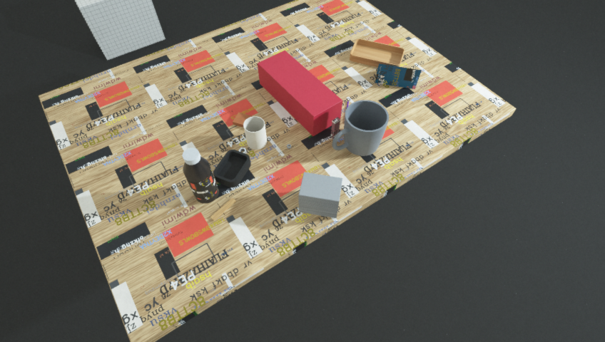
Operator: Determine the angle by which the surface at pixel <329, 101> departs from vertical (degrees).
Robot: 90°.
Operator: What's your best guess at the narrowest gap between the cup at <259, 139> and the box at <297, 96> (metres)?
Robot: 0.092 m.
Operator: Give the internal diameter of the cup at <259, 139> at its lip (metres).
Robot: 0.045 m.
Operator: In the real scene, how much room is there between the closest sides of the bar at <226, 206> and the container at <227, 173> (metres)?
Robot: 0.027 m.
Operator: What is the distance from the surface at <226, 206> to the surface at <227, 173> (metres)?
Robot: 0.084 m.
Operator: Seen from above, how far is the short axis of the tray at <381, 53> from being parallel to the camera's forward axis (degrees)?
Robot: 20°.
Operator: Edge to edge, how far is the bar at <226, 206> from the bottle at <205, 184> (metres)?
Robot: 0.026 m.
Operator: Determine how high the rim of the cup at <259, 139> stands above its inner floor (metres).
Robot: 0.059 m.
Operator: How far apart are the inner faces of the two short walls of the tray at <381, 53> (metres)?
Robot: 0.137 m.
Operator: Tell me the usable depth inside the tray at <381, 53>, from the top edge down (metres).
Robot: 0.018 m.
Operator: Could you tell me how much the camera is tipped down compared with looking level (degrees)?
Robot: 55°.
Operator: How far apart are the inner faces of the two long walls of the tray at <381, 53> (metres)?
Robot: 0.076 m.
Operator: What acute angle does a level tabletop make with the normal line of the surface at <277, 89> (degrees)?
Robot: 0°.
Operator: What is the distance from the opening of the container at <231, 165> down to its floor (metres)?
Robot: 0.017 m.
